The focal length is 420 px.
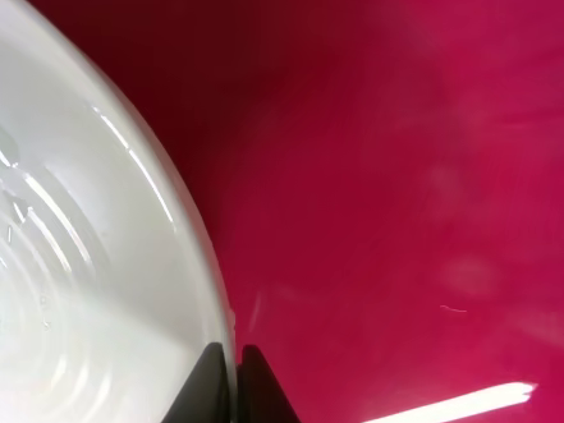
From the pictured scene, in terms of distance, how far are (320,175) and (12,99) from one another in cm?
7.8

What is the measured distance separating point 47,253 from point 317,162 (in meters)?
0.073

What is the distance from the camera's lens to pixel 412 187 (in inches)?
4.44

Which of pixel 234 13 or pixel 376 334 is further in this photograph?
pixel 376 334

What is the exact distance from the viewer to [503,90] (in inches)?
4.16

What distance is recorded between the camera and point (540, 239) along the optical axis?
115mm

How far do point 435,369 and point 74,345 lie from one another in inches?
4.03

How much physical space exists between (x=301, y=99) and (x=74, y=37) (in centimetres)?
6.3

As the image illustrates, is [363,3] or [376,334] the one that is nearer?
[363,3]

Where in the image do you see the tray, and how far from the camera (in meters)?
(440, 176), 0.112 meters

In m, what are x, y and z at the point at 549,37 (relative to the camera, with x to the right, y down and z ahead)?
(0.060, -0.040, 0.102)

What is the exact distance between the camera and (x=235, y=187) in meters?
0.115

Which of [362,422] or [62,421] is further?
[362,422]

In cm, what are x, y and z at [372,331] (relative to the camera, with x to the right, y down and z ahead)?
(2.6, 3.5, 12.5)

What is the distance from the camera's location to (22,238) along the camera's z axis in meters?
0.097

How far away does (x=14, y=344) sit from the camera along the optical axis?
0.105m

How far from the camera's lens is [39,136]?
0.090 m

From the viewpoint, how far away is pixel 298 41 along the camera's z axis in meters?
0.104
